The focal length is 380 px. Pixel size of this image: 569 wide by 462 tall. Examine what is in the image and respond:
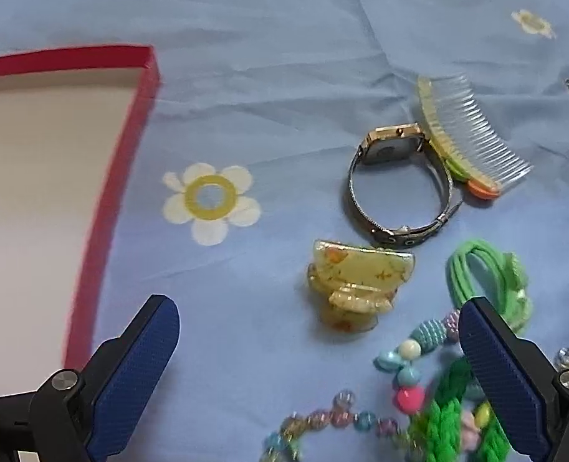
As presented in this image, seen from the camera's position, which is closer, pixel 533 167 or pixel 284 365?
pixel 284 365

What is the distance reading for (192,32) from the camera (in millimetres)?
234

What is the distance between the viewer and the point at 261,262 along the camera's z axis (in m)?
0.171

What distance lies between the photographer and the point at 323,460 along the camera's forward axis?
0.135 meters

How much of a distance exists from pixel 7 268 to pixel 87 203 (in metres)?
0.057

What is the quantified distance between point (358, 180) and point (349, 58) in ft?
0.307

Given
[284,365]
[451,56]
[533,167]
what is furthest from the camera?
[451,56]

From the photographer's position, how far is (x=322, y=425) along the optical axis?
0.462ft

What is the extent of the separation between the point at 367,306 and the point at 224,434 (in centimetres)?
7.8

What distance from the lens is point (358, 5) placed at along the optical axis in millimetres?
254

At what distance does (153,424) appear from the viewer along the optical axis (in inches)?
5.43

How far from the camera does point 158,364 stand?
0.346ft

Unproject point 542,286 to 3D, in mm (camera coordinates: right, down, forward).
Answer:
(134, 32, 168)

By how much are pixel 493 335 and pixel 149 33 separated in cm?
26.8

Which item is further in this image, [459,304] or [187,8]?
[187,8]

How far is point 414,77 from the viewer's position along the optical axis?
0.738 ft

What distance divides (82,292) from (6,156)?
12.3cm

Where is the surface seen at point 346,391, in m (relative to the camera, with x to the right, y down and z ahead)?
(0.024, 0.067, 0.148)

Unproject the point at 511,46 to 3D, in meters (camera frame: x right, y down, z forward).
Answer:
(0.189, -0.152, 0.253)

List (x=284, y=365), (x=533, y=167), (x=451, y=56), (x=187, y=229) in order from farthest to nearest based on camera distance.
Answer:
(x=451, y=56) → (x=533, y=167) → (x=187, y=229) → (x=284, y=365)

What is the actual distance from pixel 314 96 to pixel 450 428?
0.186m

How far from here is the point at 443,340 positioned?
0.505ft

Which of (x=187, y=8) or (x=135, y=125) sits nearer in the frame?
(x=135, y=125)
